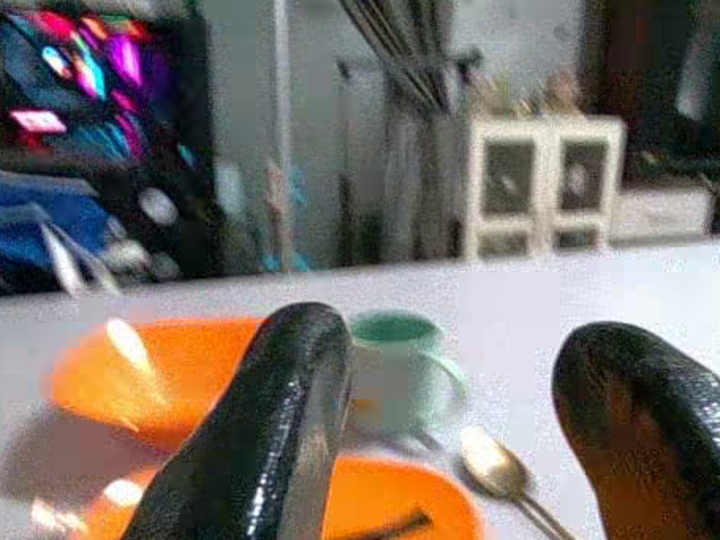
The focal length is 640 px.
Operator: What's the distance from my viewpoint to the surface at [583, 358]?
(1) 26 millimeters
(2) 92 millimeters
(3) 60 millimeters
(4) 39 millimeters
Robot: 2
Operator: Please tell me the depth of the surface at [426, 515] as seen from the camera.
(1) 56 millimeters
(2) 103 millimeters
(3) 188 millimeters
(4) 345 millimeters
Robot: 4
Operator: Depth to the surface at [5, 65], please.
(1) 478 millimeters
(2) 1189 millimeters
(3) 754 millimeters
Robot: 2
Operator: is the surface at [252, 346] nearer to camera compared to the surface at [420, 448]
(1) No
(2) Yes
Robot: 2
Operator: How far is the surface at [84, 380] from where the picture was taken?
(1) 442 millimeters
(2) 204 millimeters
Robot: 1
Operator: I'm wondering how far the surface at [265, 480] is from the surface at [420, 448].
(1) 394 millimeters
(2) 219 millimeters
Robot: 1
